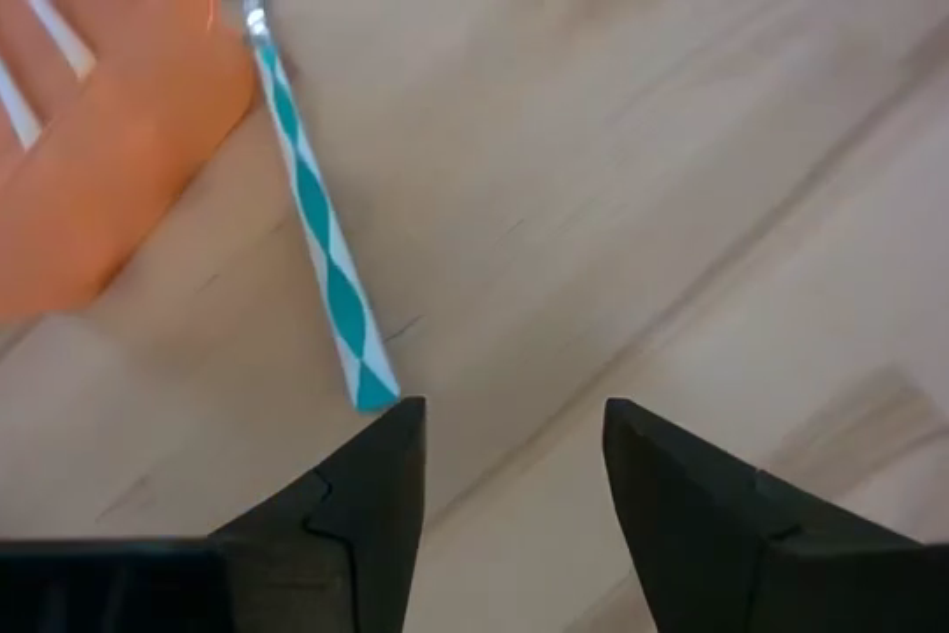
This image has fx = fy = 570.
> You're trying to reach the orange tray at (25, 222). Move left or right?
left
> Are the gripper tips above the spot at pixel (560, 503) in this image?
yes
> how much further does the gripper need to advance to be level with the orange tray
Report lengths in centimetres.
4.6 centimeters
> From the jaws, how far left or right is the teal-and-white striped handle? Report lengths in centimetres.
left 3.9 centimeters
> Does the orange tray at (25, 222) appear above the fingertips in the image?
yes
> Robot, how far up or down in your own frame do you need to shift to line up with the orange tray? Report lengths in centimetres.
up 3.0 centimeters
